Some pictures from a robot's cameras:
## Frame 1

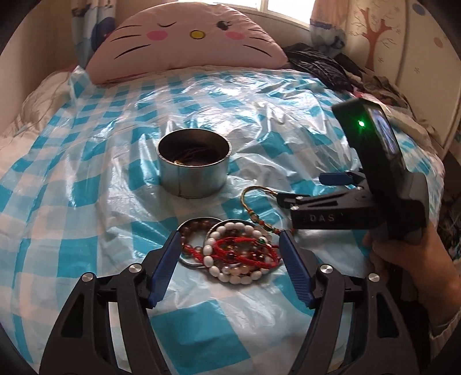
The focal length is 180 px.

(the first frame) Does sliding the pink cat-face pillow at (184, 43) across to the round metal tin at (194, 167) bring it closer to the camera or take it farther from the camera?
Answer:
closer
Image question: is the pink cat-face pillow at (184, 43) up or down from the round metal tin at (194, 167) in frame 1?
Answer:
up
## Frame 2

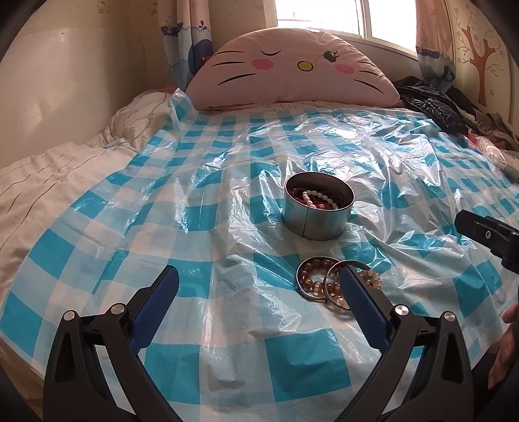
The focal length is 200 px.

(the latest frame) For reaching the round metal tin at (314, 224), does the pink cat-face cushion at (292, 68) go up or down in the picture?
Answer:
down
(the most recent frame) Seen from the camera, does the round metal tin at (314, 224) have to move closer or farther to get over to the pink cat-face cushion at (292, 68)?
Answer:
farther
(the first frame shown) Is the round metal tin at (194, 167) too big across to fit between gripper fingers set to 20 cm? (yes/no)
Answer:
no
